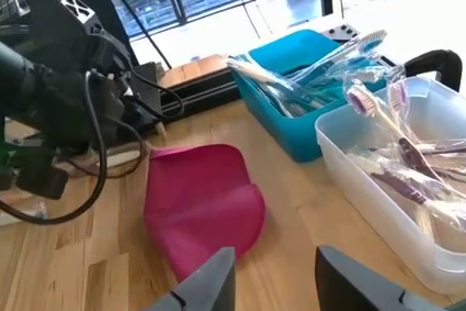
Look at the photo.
Coming at the handle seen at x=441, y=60 from the side nearest the gripper: is that from the right or left in the image?
=> left
To move the handle closer to the middle of the picture, which way would it have to go, right or left?
=> left
